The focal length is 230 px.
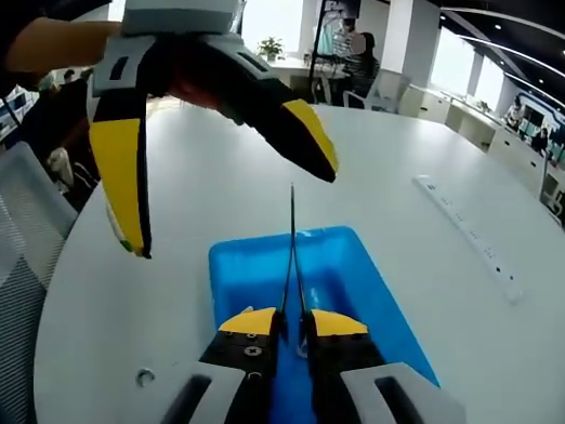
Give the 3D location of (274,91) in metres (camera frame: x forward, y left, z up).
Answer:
(0.116, 0.005, 0.068)

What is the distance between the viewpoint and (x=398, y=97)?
1775 millimetres

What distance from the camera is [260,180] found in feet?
1.085

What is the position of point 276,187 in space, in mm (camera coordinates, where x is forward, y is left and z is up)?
(319, 8, 34)

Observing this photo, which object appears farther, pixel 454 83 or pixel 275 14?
pixel 454 83

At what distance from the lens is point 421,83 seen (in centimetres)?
308.2

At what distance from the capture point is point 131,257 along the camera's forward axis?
20.6 cm

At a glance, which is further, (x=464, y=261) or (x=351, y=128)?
(x=351, y=128)

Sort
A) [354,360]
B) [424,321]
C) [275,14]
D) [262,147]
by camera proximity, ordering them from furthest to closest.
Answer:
[275,14] > [262,147] > [424,321] > [354,360]

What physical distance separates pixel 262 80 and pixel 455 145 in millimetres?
788

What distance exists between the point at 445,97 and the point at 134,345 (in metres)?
3.438

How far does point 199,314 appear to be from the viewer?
17.4cm

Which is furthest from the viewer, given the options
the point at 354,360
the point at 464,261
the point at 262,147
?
the point at 262,147

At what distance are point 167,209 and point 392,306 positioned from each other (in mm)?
269

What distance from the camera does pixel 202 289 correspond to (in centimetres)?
19.3

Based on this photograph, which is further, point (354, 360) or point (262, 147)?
point (262, 147)

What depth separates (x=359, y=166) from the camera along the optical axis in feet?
1.279

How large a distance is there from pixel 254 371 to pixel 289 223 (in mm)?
213

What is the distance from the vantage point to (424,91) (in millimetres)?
2516

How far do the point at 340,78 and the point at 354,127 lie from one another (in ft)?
6.018

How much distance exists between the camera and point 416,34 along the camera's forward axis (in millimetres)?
2415

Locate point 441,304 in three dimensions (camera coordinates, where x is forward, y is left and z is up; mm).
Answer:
(185, -166, -100)

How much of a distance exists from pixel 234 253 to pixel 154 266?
103mm
